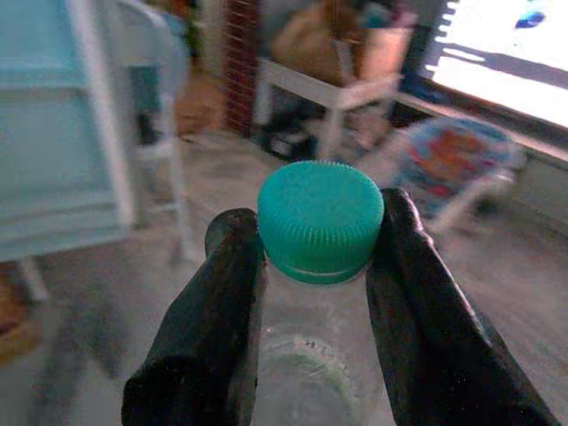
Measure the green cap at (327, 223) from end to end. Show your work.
Actual size ≈ 2.7 cm
Edge pixels: (257, 215), (379, 230)
Size in the image = √((379 - 257)² + (230 - 215)²) = 123 px
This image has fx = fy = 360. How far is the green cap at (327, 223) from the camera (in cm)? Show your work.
Distance = focal length · actual size / size in the image = 360 · 2.7 / 123 = 7.9 cm
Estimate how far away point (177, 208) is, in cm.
103.2
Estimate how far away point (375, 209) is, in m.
0.079
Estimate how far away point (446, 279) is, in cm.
6.5
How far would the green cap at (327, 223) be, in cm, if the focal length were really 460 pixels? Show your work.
Distance = focal length · actual size / size in the image = 460 · 2.7 / 123 = 10.1 cm
